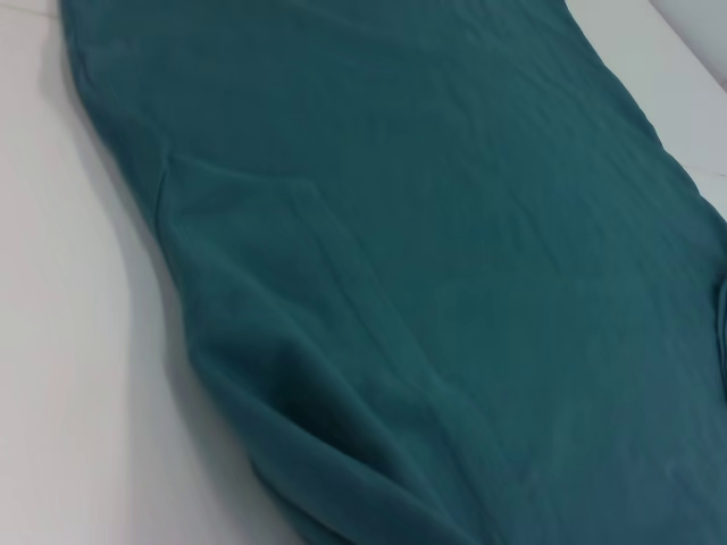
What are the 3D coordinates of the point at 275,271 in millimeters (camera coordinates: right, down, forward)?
(-34, -2, 292)

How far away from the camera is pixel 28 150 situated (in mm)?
271

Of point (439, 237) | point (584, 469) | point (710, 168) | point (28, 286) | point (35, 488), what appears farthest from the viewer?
point (710, 168)

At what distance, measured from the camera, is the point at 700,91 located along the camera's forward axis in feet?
2.797

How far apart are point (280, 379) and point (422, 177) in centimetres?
18.7

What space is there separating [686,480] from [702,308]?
6.58 inches

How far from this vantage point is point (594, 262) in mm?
443

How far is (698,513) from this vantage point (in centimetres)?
34.0

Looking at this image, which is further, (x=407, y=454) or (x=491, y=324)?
(x=491, y=324)

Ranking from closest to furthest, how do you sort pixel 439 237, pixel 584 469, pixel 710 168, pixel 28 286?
pixel 28 286 < pixel 584 469 < pixel 439 237 < pixel 710 168

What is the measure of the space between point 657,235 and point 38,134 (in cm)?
42.1

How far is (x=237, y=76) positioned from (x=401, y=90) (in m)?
0.128

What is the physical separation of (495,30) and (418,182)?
0.907ft

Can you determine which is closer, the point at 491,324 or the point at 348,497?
the point at 348,497

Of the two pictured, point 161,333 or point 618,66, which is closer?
point 161,333

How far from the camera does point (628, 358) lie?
0.394 m

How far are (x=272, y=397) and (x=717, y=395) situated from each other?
0.984ft

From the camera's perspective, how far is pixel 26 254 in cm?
24.4

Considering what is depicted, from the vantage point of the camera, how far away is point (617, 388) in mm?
370

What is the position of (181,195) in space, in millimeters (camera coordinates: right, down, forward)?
(-73, -34, 290)

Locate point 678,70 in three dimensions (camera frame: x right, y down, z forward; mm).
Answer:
(397, -255, 862)

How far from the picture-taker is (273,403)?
250 mm

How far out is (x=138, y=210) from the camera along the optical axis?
0.925ft
